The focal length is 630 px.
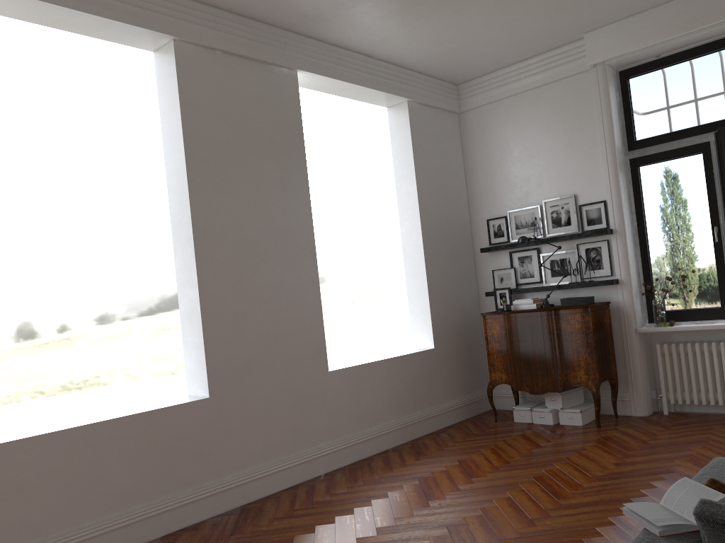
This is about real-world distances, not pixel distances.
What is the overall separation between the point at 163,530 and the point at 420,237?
13.0 ft

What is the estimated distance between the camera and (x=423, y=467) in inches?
213

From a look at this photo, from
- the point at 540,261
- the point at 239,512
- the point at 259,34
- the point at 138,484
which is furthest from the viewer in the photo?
the point at 540,261

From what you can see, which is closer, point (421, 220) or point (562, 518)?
point (562, 518)

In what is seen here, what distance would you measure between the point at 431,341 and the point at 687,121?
3.43 m

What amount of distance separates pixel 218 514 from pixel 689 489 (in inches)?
140

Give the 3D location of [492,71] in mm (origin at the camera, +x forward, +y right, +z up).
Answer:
(7335, 1518, 2505)

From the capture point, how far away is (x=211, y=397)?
15.7 feet

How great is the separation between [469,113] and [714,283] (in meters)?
3.33

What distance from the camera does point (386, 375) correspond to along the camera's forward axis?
6302 millimetres

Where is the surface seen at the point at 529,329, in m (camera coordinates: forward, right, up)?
(6.48, 1.73, -0.46)

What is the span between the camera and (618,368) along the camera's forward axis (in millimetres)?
6588

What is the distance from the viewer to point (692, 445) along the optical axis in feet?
17.1

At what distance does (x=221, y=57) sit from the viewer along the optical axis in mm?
5167

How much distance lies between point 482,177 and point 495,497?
422cm

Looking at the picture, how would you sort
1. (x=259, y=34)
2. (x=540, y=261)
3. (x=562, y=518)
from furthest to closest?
(x=540, y=261) → (x=259, y=34) → (x=562, y=518)

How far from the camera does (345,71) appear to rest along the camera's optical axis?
620 centimetres

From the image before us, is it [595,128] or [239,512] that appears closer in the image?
[239,512]

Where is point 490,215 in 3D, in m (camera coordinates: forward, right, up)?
(7.52, 1.53, 0.84)

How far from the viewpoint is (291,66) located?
5.68m

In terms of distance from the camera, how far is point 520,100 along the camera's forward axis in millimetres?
7167

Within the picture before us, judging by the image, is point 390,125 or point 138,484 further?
point 390,125

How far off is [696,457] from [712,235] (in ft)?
7.80
